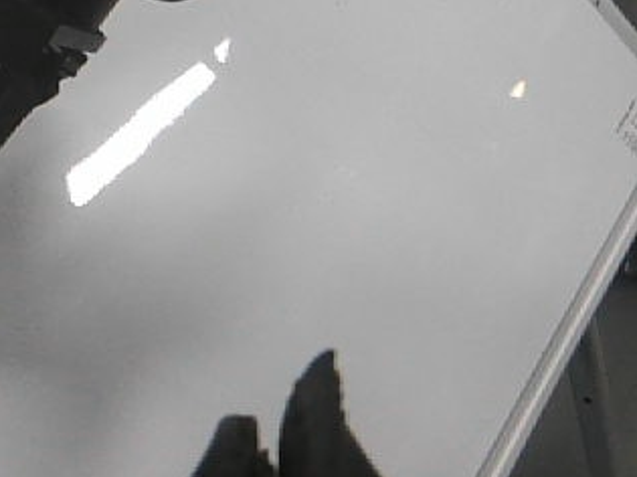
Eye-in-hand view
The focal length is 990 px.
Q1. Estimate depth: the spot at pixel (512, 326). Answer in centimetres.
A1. 60

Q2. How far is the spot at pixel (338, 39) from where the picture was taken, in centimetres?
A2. 61

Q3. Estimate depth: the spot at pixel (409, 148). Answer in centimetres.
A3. 61

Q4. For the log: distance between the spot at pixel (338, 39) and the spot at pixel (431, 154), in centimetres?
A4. 9

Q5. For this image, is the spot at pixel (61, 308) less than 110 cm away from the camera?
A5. yes

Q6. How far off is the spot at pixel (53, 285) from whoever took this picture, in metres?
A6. 0.46

